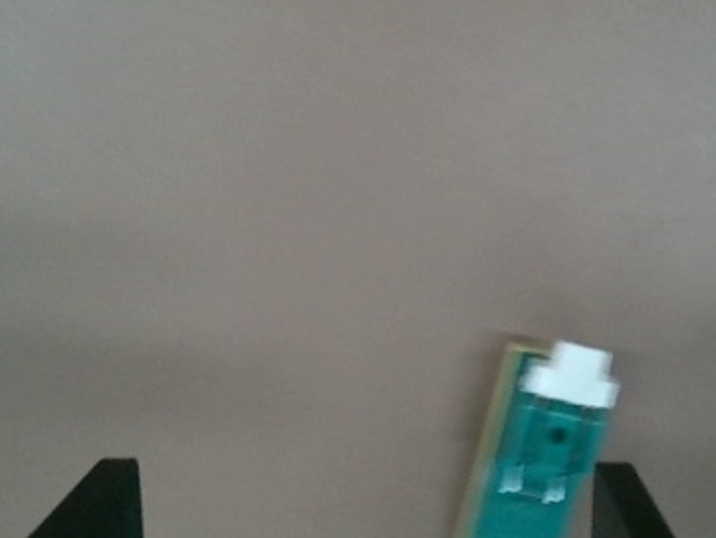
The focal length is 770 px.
the load switch at pixel [538, 497] approach-axis distance ahead of gripper	19.5 cm
the load switch at pixel [538, 497] sideways correction	Right 6.9 cm
